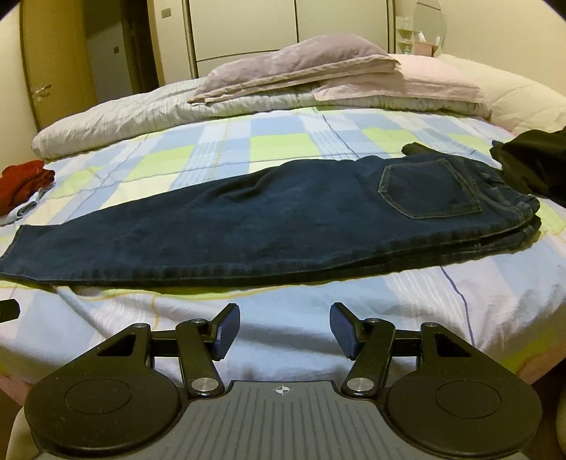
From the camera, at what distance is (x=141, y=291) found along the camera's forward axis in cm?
23.7

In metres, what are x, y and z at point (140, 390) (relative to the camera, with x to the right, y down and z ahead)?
(-0.035, 0.036, 0.050)

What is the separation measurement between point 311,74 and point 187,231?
2.450 feet

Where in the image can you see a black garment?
[533,163]

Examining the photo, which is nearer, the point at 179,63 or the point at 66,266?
the point at 66,266

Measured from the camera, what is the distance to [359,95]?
0.764 meters

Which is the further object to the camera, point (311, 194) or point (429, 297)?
point (311, 194)

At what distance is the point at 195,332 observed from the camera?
0.085m

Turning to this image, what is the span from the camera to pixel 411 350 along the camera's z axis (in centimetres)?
8.2

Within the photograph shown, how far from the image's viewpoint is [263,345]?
19.8 centimetres

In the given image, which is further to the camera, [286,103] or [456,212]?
[286,103]

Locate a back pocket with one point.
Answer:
[429, 189]

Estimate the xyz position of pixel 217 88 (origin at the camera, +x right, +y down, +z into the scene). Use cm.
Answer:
(-23.7, -53.2, 77.1)

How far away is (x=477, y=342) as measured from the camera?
0.562 ft

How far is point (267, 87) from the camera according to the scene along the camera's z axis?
0.767m

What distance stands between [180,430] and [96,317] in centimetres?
24.0

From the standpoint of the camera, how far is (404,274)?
0.237 metres

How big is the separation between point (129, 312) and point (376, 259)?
0.814 ft

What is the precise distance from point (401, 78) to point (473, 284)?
33.51 inches
